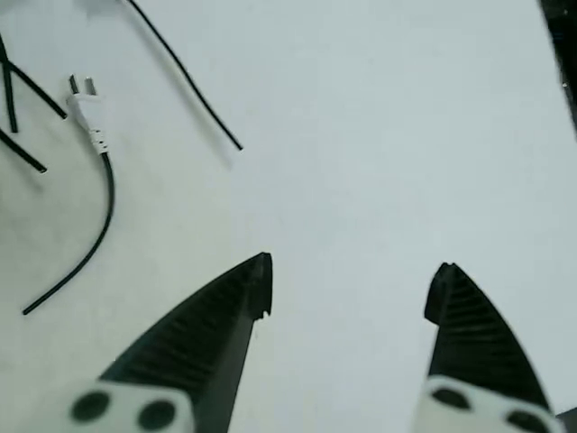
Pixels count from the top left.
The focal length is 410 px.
Query: Depth-wise, point (117,218) or point (226,302): which comes first?
Result: Point (226,302).
Query: Depth-wise, point (509,345) or point (206,78): which comes first?
Result: Point (509,345).
Query: Depth-wise, point (112,409) or point (535,265): which comes first?
Result: Point (112,409).
Query: What depth would a depth sensor at the camera report for point (114,390) (mm)?
Result: 76 mm.
Query: What distance separates point (112,409) from point (206,78) (mm)?
Result: 275 mm.
Query: how far away is point (509,345) from point (114,390)
Measure in mm.
Result: 80 mm.
